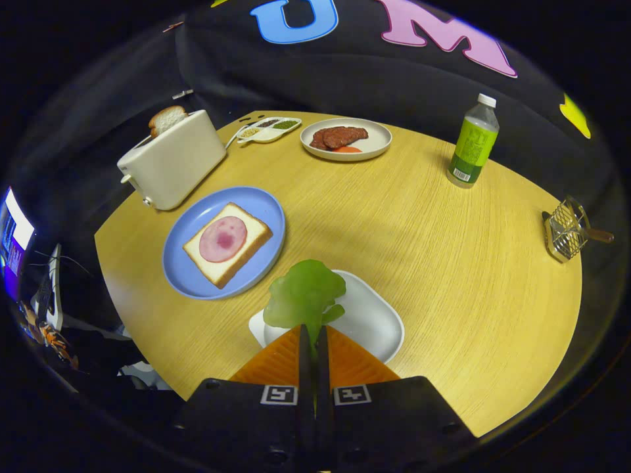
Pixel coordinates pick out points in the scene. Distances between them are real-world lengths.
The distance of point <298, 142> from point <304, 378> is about 51.8 centimeters.
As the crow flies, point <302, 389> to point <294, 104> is 87.2 centimeters.
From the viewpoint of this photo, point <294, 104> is 65.6 centimeters away.
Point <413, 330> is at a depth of 20.1 centimeters.
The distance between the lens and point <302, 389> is 6.8 centimeters.
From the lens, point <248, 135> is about 51.9 centimeters away.
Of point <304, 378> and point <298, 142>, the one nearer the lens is point <304, 378>.
